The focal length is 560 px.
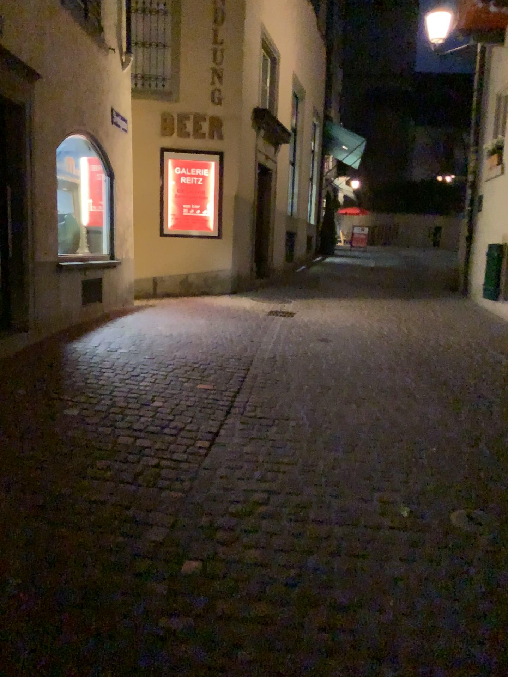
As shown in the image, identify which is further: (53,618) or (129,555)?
(129,555)

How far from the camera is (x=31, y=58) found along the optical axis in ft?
15.3

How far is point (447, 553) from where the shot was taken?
2215 millimetres

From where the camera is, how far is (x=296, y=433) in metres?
3.45

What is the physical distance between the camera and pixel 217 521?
2428 millimetres

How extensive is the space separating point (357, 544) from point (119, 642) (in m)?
1.00

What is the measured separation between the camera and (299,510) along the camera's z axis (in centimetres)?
253

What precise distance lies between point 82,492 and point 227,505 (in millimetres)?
666

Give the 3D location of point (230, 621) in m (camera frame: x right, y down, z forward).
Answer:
(-0.07, 0.95, 1.82)

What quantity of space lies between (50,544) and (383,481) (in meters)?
1.60

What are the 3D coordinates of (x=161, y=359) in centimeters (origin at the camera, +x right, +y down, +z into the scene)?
(-80, 25, 488)

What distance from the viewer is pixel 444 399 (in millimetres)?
4160

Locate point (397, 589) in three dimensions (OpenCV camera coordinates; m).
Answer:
(0.51, 0.92, 1.99)

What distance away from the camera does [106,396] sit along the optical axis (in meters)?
3.84

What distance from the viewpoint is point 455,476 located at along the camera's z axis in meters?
2.88

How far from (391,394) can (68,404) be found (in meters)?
2.34

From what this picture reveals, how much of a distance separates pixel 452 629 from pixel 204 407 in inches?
90.2

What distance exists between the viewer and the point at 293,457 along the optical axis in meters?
3.10

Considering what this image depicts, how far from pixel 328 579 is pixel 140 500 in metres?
0.96
